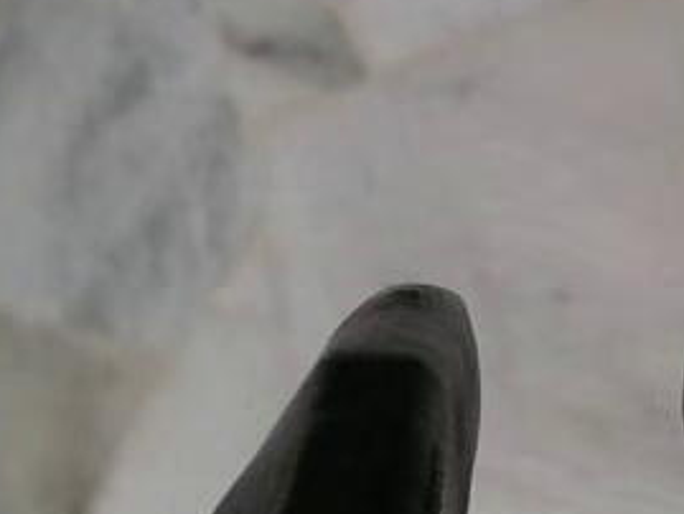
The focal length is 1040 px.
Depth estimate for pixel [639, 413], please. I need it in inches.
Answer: 27
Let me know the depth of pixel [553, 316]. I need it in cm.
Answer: 70
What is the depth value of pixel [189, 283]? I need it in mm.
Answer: 837
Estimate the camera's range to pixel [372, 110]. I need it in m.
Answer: 0.78
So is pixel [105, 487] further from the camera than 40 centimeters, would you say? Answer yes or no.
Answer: yes
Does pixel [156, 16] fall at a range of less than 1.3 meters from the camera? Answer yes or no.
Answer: yes
